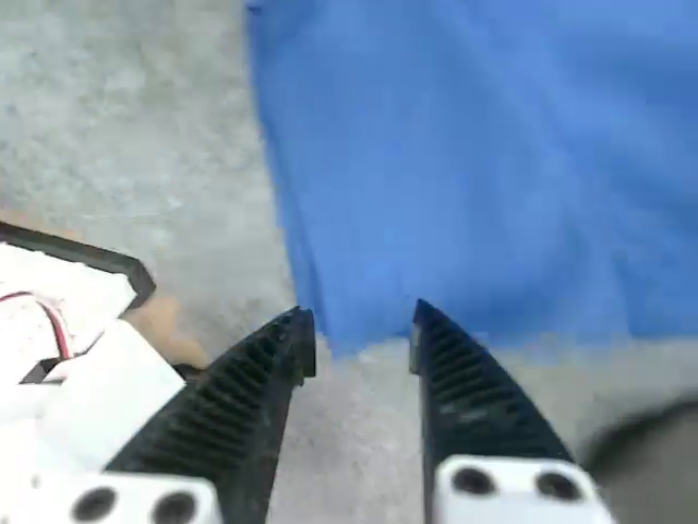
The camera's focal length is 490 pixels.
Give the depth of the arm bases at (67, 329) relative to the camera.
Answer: 0.180 metres
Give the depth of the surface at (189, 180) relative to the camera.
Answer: 0.163 metres
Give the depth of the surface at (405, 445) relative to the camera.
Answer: 0.213 metres
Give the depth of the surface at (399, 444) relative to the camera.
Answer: 0.213 metres
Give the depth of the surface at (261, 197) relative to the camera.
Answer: 0.163 metres
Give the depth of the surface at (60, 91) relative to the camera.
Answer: 0.152 metres
